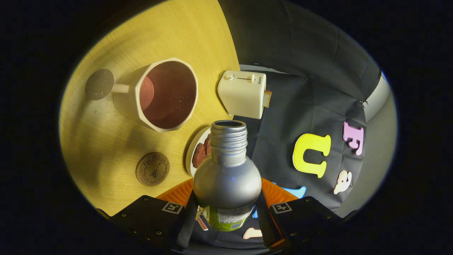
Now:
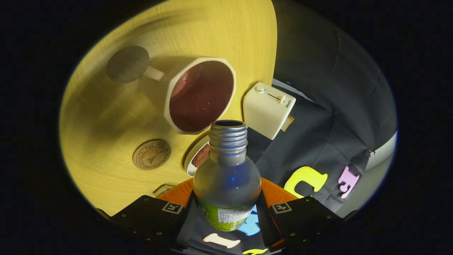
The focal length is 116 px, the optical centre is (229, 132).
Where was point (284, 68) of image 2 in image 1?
[245, 51]
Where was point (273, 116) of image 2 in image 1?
[250, 97]
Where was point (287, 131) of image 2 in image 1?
[271, 106]
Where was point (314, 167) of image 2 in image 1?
[313, 132]
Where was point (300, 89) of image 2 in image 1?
[269, 66]
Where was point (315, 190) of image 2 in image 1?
[325, 154]
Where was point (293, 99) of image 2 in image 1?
[263, 75]
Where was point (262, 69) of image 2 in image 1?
[225, 59]
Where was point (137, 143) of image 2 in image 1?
[134, 162]
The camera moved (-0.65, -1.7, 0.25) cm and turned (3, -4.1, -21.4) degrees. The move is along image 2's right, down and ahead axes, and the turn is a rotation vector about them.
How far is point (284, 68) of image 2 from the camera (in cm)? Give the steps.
In image 1: (245, 51)
Lens distortion: too large to triangulate
Estimated depth ≈ 67.8 cm
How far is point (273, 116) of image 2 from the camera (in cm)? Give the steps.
In image 1: (250, 97)
Lens distortion: too large to triangulate
Estimated depth ≈ 33.6 cm
